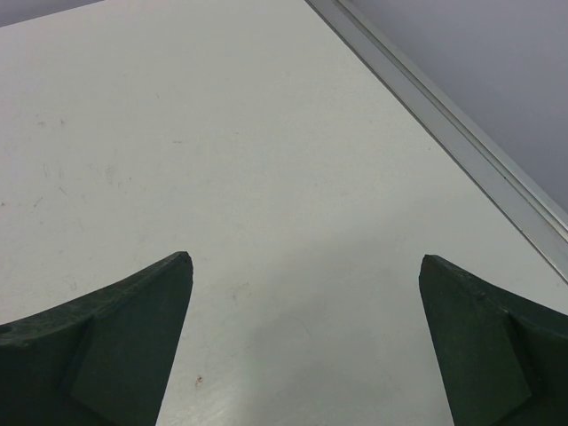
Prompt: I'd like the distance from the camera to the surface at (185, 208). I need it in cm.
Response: around 28 cm

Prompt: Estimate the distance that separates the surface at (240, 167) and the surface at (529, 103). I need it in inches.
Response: around 9 in

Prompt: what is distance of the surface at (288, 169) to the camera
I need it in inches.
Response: around 11 in

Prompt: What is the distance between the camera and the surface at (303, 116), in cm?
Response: around 32 cm

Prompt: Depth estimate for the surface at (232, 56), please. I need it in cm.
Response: around 37 cm

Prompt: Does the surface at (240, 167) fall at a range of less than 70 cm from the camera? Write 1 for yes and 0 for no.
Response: 1

